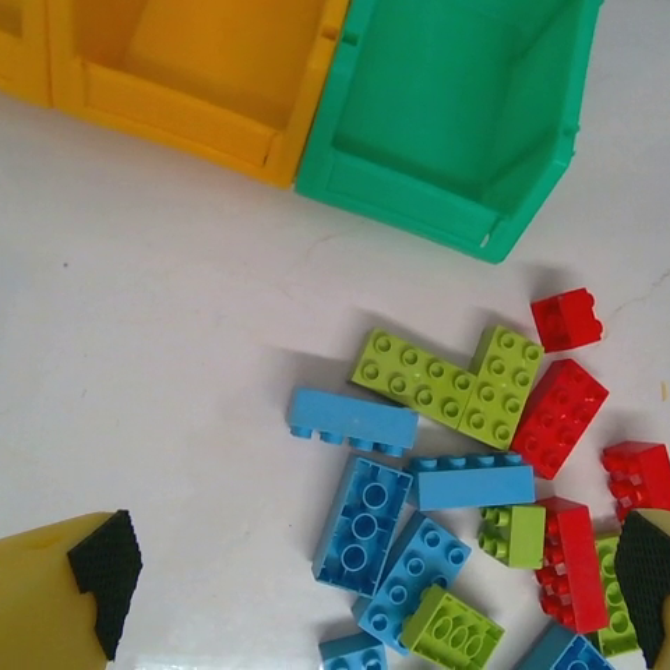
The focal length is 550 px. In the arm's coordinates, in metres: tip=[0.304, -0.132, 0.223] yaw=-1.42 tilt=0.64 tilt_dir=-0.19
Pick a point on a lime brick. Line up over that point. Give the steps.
Lime brick: at (394, 369)
Spot straight below the gripper: (280, 459)
Offset right in the picture ≈ 0.059 m
Offset up in the picture ≈ 0.047 m
Picture right, in the arm's axes = (cos(yaw), sin(yaw)) = (cos(-1.42), sin(-1.42)) = (0.150, -0.989)
Picture up, in the arm's axes = (-sin(yaw), cos(yaw)) = (0.989, 0.150)
Move = offset right × picture right + offset up × picture up = 0.059 × (0.150, -0.989) + 0.047 × (0.989, 0.150) = (0.055, -0.051) m
Target = tip + move = (0.304, -0.132) + (0.055, -0.051) = (0.359, -0.183) m
Length of the move = √(0.055² + (-0.051)²) = 0.075 m
Lined up already (within 0.02 m)? 0.075 ≥ 0.02, so no
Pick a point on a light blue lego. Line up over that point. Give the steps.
Light blue lego: at (374, 426)
Spot straight below the gripper: (280, 459)
Offset right in the picture ≈ 0.045 m
Offset up in the picture ≈ 0.017 m
Picture right, in the arm's axes = (cos(yaw), sin(yaw)) = (cos(-1.42), sin(-1.42)) = (0.150, -0.989)
Picture up, in the arm's axes = (-sin(yaw), cos(yaw)) = (0.989, 0.150)
Move = offset right × picture right + offset up × picture up = 0.045 × (0.150, -0.989) + 0.017 × (0.989, 0.150) = (0.024, -0.042) m
Target = tip + move = (0.304, -0.132) + (0.024, -0.042) = (0.328, -0.174) m
Length of the move = √(0.024² + (-0.042)²) = 0.048 m
Lined up already (within 0.02 m)? 0.048 ≥ 0.02, so no
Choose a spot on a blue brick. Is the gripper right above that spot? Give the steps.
Blue brick: at (427, 557)
Spot straight below the gripper: (280, 459)
Offset right in the picture ≈ 0.075 m
Offset up in the picture ≈ -0.051 m
Picture right, in the arm's axes = (cos(yaw), sin(yaw)) = (cos(-1.42), sin(-1.42)) = (0.150, -0.989)
Picture up, in the arm's axes = (-sin(yaw), cos(yaw)) = (0.989, 0.150)
Move = offset right × picture right + offset up × picture up = 0.075 × (0.150, -0.989) + (-0.051) × (0.989, 0.150) = (-0.039, -0.082) m
Target = tip + move = (0.304, -0.132) + (-0.039, -0.082) = (0.265, -0.214) m
Length of the move = √((-0.039)² + (-0.082)²) = 0.091 m
Lined up (within 0.02 m)? 0.091 ≥ 0.02, so no
